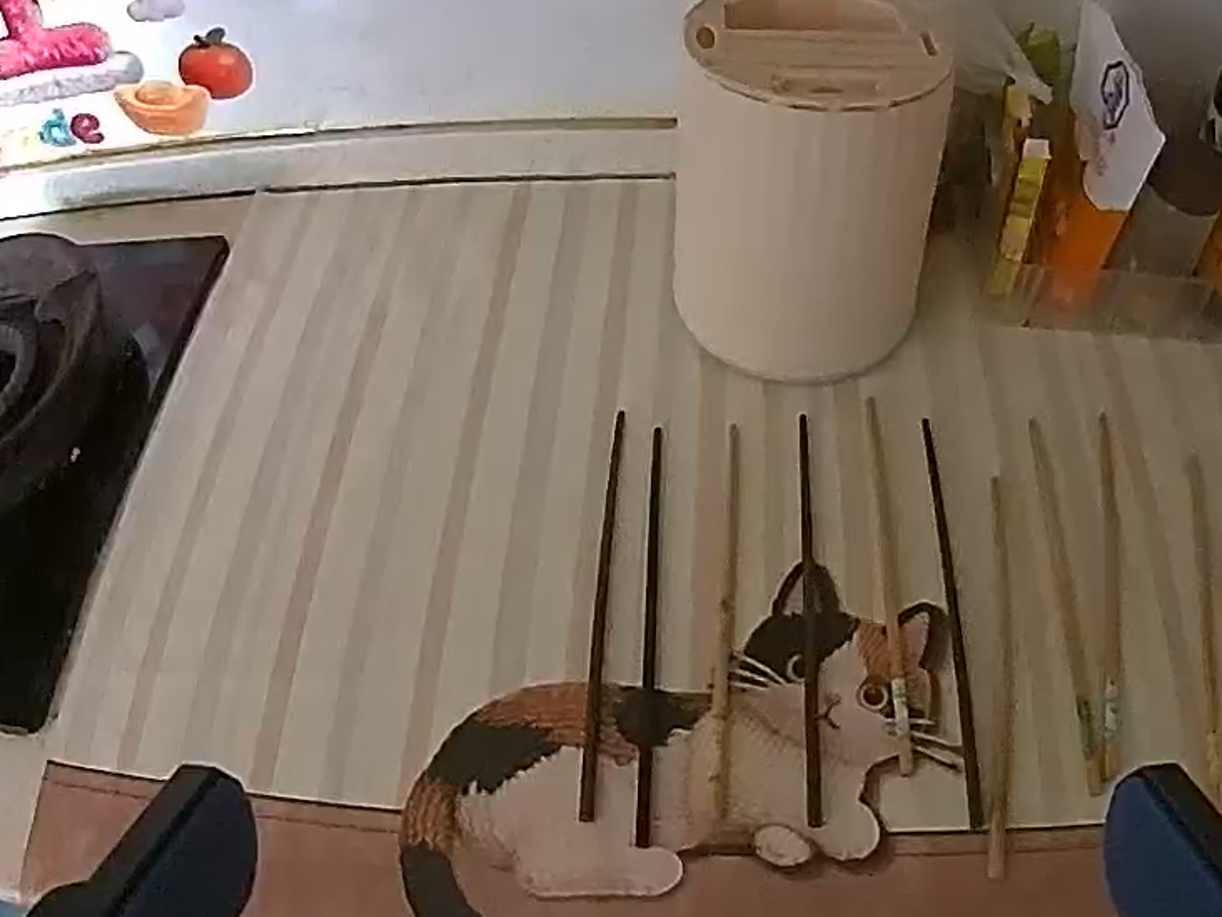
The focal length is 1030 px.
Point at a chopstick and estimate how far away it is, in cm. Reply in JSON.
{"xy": [618, 411], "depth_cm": 56.2}
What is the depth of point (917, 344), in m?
0.586
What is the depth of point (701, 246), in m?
0.523
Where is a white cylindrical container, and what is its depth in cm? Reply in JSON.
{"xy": [813, 102], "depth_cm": 42.5}
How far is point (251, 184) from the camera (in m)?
0.686
